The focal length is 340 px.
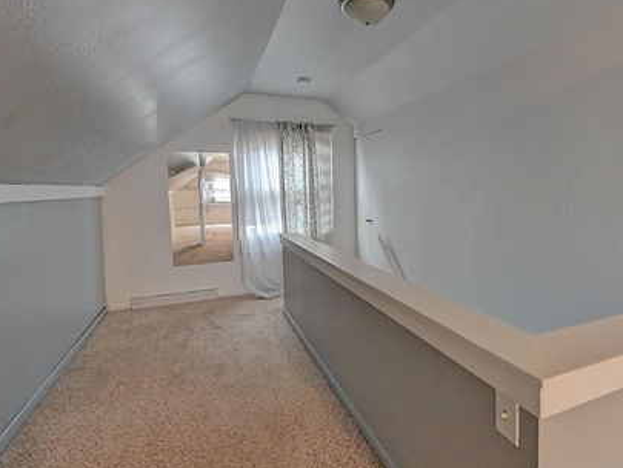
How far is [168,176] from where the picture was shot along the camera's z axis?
3.76m

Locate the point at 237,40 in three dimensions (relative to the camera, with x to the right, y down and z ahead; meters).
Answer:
(-0.41, -1.14, 2.01)

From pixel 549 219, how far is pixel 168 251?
3.50m

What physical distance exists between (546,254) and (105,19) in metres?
2.29

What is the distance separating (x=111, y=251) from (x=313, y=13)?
3.03 m

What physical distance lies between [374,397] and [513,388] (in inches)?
35.3

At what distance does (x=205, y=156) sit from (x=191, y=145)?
170 millimetres

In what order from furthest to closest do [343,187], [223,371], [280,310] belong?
1. [343,187]
2. [280,310]
3. [223,371]

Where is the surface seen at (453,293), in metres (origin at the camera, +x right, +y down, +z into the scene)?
(1.19, 0.47, 2.71)

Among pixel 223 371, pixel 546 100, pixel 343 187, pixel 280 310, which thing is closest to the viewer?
pixel 546 100

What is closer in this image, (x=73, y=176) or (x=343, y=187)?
(x=73, y=176)

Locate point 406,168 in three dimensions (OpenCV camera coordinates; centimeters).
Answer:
(96, -65, 320)

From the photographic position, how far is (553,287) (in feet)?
6.01

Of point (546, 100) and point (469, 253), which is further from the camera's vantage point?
point (469, 253)

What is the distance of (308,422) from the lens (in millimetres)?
1797

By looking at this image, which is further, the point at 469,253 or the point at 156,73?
the point at 469,253

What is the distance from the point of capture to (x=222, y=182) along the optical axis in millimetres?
3908

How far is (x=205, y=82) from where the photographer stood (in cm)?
244

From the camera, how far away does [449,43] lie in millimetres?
2060

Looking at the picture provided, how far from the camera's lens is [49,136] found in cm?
170

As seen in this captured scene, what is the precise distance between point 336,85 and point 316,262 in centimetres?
213

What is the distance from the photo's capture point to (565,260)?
1747mm

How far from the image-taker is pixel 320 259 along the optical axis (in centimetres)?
201
